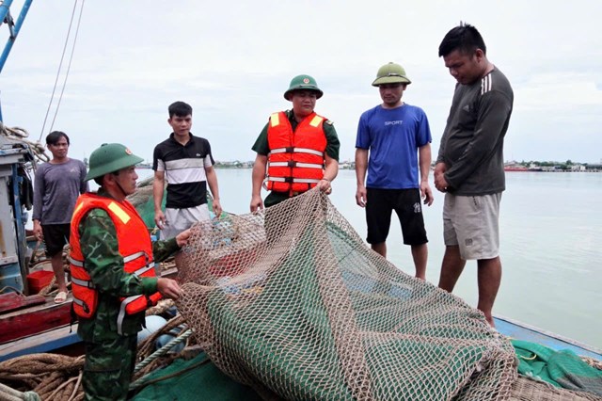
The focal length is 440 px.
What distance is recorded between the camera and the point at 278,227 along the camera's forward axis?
2.39 meters

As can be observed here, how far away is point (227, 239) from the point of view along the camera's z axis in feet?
7.82

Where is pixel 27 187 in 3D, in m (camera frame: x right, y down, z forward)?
(-3.17, -0.15, 5.05)

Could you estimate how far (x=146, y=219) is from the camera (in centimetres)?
585

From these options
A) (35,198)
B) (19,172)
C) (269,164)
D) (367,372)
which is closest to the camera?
(367,372)

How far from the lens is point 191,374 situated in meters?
2.11

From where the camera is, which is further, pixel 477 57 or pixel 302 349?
pixel 477 57

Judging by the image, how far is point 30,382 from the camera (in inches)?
97.0

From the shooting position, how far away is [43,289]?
3.99 m

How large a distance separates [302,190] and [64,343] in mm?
1964

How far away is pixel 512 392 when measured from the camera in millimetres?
1696

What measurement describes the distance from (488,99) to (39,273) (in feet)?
14.7

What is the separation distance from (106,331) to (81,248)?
0.39 metres

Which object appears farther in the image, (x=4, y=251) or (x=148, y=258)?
(x=4, y=251)

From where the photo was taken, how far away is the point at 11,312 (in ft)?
10.3

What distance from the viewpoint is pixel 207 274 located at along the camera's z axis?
7.11 feet

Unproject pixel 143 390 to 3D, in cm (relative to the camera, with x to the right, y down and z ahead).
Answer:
(-75, 91, 208)

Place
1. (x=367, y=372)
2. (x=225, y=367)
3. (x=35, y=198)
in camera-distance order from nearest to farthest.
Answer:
(x=367, y=372) → (x=225, y=367) → (x=35, y=198)

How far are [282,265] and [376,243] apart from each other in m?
1.55

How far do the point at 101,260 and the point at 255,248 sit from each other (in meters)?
0.84

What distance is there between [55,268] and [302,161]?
2.50 meters

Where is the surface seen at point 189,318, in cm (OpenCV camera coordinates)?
(-49, 52, 190)

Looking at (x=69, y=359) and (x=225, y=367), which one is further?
(x=69, y=359)
